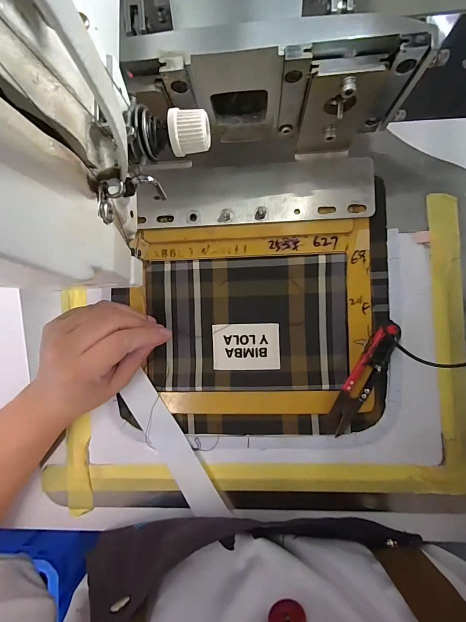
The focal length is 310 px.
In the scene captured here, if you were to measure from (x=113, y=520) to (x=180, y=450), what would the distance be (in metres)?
0.097

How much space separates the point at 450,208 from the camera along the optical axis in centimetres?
26.9

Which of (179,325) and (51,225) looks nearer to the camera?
(51,225)

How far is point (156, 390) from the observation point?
0.930 ft

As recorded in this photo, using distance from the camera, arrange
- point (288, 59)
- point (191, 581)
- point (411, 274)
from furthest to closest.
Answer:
point (411, 274)
point (191, 581)
point (288, 59)

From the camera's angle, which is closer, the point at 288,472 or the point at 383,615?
the point at 383,615

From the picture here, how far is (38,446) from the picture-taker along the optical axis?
27.0cm

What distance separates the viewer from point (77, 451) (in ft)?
0.953

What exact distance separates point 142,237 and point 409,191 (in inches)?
9.45

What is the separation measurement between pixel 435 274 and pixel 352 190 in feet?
0.337

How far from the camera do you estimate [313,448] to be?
0.273 meters

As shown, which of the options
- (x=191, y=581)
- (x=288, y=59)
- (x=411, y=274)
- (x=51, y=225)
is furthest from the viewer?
(x=411, y=274)

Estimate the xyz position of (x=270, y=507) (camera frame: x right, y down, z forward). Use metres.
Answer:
(0.035, 0.182, 0.288)

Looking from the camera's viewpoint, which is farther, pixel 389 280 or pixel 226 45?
pixel 389 280

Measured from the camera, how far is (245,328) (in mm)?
281

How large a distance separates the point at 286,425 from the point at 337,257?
0.155m

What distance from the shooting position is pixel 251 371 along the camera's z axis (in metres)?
0.280

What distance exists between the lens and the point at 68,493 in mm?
291

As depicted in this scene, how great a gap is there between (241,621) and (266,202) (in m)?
0.305

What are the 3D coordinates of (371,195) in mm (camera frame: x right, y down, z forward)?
(117, -98, 261)

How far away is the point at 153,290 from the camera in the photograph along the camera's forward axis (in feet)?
0.947

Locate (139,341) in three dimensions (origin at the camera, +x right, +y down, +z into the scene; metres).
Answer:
(-0.069, 0.023, 0.229)

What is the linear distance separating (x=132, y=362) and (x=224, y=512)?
15.3cm
